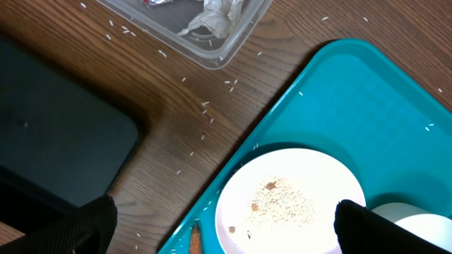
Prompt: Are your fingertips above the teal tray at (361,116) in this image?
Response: no

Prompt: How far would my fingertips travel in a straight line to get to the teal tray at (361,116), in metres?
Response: 0.251

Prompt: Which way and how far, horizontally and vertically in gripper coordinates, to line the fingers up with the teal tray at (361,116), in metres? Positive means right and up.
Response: [0.165, -0.038]

